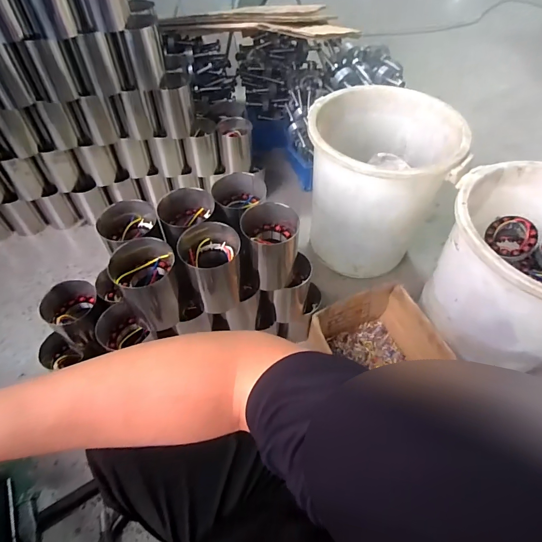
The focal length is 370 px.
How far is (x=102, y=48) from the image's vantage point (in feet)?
3.228

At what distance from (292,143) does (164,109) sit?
46.6cm

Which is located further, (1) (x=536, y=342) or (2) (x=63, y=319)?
(2) (x=63, y=319)

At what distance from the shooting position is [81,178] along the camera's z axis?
1.277m

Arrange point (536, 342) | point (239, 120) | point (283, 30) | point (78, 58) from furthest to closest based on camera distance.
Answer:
point (239, 120) > point (283, 30) > point (78, 58) > point (536, 342)

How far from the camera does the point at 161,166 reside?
1.316m

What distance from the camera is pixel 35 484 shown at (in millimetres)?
878

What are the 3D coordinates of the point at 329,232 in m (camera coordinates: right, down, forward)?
(0.180, -0.118, 1.145)

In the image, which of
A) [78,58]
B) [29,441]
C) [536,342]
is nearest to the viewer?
[29,441]

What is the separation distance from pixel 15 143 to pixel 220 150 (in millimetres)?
615

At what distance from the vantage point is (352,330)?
1.107 m

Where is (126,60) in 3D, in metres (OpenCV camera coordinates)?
(-0.396, -0.576, 1.022)

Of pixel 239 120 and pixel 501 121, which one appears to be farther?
pixel 501 121

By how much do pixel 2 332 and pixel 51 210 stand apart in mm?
407

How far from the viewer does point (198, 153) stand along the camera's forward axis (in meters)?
1.281

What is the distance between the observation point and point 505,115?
5.696ft

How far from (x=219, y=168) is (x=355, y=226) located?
56.9 cm

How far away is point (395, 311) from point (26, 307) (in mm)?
1107

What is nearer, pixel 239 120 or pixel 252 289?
pixel 252 289

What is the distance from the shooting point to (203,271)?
0.744 m

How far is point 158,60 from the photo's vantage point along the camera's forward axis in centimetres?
104.7

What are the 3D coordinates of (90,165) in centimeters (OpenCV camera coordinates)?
(-59.9, -35.0, 124.0)

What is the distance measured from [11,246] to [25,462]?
63.4 centimetres
